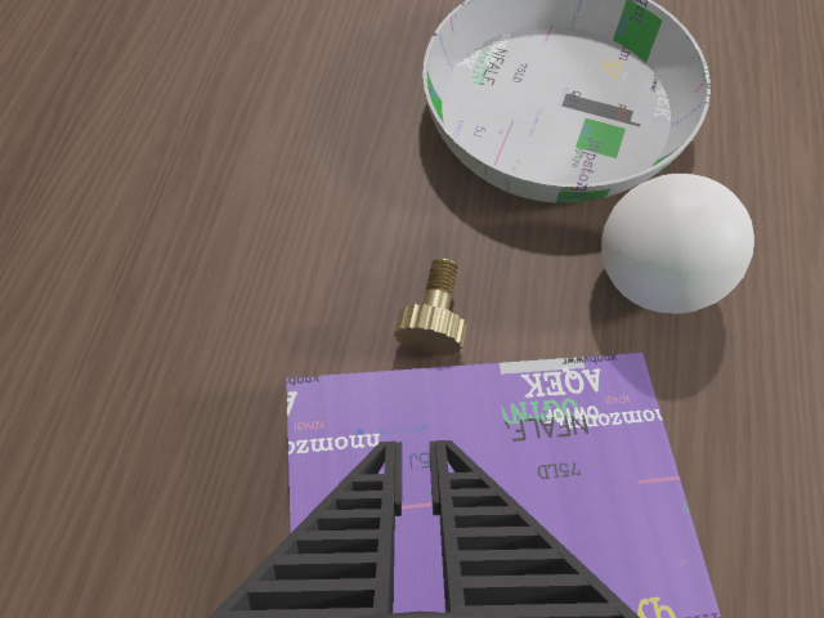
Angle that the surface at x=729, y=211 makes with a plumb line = 67°
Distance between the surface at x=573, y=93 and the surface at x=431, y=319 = 162 mm
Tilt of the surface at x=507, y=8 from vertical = 20°
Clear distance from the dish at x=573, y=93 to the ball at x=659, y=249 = 8 mm
